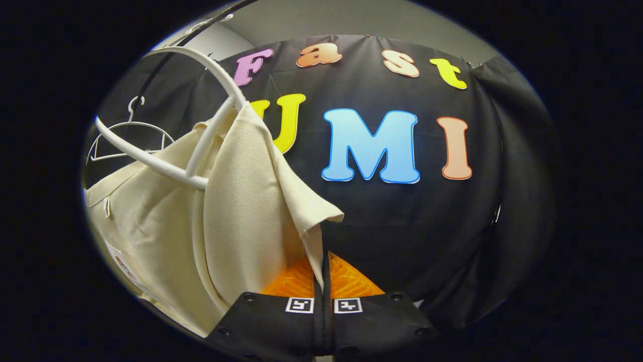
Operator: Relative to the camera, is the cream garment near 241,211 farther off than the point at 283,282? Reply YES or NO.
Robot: YES
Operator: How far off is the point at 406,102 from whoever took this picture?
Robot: around 49.9 centimetres
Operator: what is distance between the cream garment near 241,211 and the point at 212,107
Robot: around 87.6 centimetres
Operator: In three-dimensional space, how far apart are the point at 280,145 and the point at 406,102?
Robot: around 54.7 centimetres
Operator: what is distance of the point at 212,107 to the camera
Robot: around 62.1 centimetres
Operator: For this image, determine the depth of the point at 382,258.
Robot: around 58.0 centimetres
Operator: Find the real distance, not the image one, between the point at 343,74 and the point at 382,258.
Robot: around 91.4 centimetres
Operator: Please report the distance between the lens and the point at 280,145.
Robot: around 59.0 centimetres
